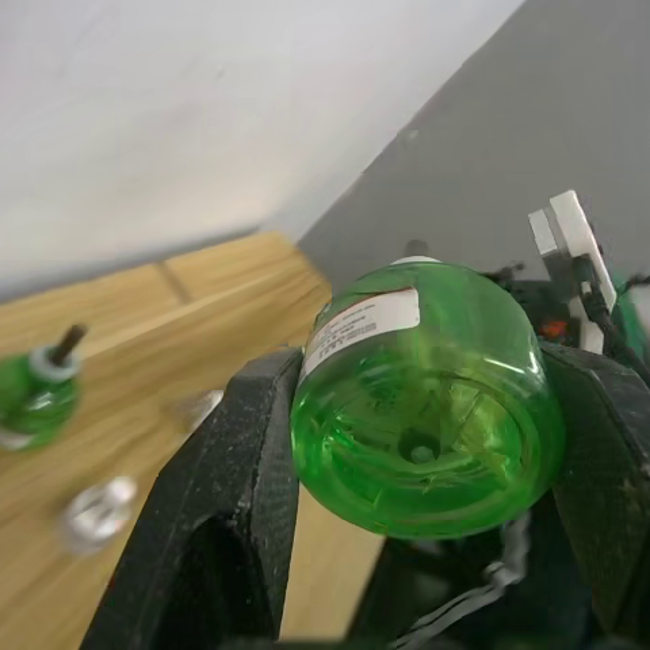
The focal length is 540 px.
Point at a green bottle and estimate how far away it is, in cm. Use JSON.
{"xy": [427, 429], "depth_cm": 8.3}
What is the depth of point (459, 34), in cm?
60.7
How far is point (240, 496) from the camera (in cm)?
6.1
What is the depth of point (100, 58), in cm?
23.5
